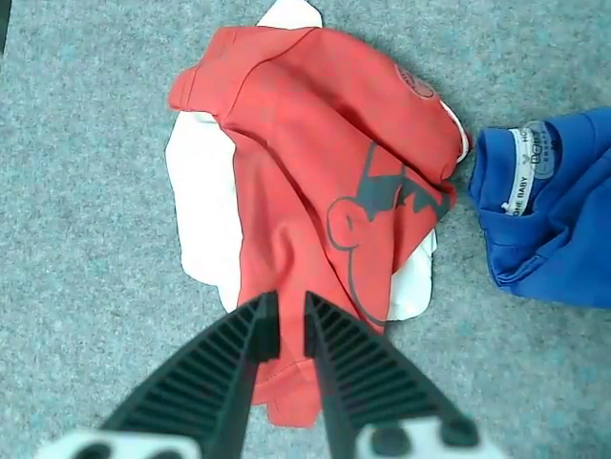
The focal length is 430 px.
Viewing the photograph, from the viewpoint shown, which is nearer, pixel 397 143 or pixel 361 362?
pixel 361 362

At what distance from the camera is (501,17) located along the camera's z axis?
0.284 m

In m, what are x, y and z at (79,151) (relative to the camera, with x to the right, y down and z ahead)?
(-0.187, -0.066, 0.362)

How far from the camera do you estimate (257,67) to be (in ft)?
0.841

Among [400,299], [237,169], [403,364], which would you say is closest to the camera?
[403,364]

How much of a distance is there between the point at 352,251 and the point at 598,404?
0.178 m

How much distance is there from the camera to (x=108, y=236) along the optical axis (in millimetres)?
351

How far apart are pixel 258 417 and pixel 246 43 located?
0.253 metres

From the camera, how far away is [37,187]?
373 millimetres

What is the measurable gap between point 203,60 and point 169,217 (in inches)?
4.72

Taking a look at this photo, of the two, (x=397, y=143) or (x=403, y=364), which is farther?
(x=397, y=143)

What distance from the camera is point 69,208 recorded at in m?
0.363

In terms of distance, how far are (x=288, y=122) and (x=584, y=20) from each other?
0.201 m

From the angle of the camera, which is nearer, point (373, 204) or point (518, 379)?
point (373, 204)

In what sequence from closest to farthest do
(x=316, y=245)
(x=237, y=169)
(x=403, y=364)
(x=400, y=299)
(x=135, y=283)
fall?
(x=403, y=364), (x=316, y=245), (x=237, y=169), (x=400, y=299), (x=135, y=283)

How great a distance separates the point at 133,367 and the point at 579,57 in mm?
380

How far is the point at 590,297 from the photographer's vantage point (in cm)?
23.7

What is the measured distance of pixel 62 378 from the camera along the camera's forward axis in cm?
35.3

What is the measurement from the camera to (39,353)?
1.183ft

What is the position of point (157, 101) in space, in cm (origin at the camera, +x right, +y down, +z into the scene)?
(-11.8, -10.3, 34.8)

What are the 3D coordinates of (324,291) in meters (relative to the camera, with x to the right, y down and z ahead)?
(0.011, 0.032, 0.230)

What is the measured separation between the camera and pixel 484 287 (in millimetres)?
275

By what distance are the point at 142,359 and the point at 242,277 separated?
0.159 m
